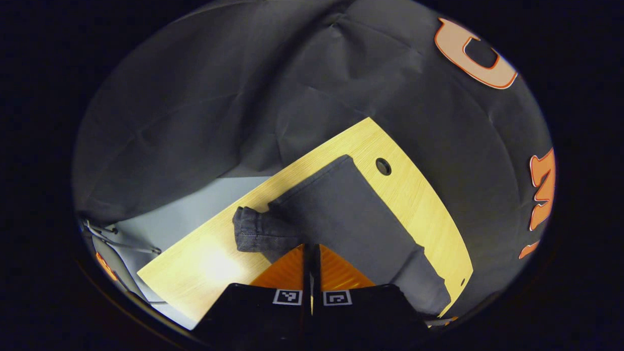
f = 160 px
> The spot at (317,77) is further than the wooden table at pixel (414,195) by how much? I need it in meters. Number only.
0.115
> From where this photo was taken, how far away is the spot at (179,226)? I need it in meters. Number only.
0.713
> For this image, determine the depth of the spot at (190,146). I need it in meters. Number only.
0.482
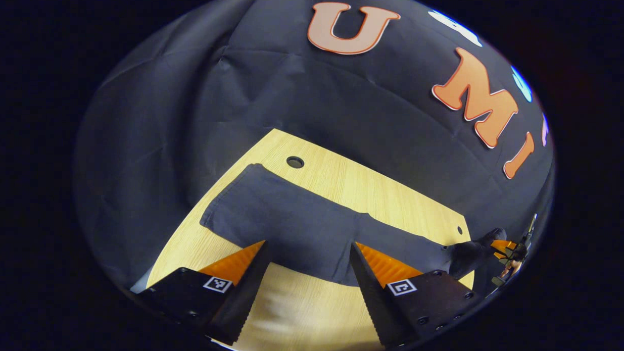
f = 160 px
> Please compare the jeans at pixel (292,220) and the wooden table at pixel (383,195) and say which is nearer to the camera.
jeans
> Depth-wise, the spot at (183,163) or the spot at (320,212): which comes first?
spot at (320,212)
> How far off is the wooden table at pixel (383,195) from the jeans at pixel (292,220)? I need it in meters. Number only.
0.339
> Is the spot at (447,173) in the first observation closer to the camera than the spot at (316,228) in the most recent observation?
Nope
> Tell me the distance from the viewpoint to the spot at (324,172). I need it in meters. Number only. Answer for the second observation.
0.504
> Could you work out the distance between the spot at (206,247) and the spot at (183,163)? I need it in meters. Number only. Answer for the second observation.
0.579
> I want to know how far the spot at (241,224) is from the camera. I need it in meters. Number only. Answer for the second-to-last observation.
0.180
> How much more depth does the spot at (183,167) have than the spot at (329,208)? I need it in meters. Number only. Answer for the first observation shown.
0.261
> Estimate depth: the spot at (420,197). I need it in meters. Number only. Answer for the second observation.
0.581
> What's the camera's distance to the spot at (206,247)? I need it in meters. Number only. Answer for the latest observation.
0.223
